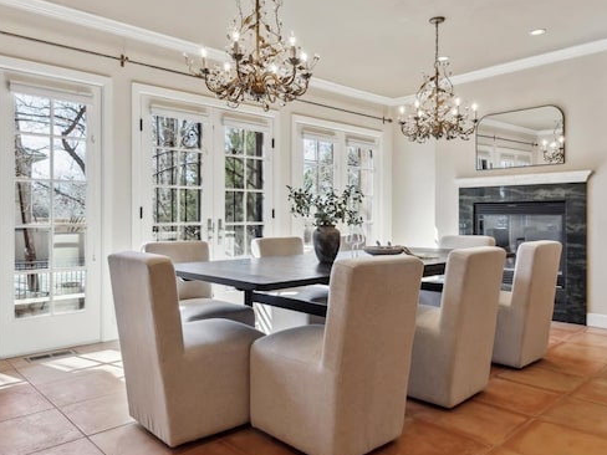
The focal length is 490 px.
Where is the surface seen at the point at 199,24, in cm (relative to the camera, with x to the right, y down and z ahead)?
(-87, -171, 406)

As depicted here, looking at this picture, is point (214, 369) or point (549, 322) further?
point (549, 322)

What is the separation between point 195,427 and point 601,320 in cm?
414

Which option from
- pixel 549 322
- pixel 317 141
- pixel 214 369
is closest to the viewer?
pixel 214 369

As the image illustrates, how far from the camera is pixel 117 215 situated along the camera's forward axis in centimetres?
413

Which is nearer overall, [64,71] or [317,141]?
[64,71]

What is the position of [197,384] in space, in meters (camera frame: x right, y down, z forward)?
(-0.48, 0.71, 2.21)

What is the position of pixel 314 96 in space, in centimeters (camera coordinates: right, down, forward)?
(12, -155, 576)

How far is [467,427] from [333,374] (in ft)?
3.10

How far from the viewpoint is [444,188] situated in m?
5.96

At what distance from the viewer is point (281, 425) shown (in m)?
2.19

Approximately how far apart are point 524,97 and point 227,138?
3201 millimetres

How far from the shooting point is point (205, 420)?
7.40 ft

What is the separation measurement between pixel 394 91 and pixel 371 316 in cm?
484

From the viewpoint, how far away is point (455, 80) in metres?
5.70

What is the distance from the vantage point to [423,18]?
399cm

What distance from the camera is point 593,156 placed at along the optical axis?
4.75 metres

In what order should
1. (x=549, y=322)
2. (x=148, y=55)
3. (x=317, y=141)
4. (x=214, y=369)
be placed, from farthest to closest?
(x=317, y=141), (x=148, y=55), (x=549, y=322), (x=214, y=369)

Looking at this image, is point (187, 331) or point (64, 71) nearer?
point (187, 331)

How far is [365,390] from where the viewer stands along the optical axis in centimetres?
205

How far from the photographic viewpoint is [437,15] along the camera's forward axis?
3.95m

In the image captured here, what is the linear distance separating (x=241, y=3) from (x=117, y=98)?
1.36 m

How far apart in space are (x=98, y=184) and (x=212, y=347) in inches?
93.5
